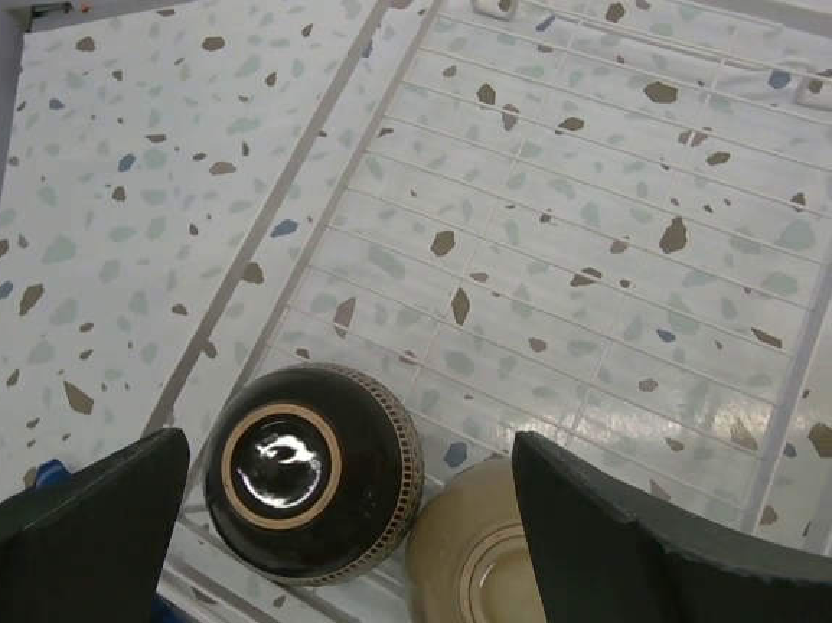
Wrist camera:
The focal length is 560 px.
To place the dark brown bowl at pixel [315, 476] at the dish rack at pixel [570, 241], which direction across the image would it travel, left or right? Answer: right
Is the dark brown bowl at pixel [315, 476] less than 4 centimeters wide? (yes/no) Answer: no
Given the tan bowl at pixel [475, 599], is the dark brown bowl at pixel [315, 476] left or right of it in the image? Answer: left
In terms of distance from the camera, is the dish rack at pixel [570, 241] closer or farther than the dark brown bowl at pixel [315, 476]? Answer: farther
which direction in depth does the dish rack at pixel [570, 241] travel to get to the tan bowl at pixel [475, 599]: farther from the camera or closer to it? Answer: closer
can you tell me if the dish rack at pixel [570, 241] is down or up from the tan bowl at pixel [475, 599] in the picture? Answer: up
